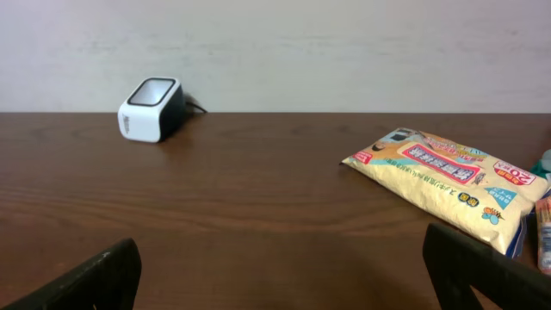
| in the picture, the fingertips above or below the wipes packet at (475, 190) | below |
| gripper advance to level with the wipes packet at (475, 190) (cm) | 19.5 |
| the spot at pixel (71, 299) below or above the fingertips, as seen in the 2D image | below |
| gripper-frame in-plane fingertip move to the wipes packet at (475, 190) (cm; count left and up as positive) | (-22.6, -9.5) |
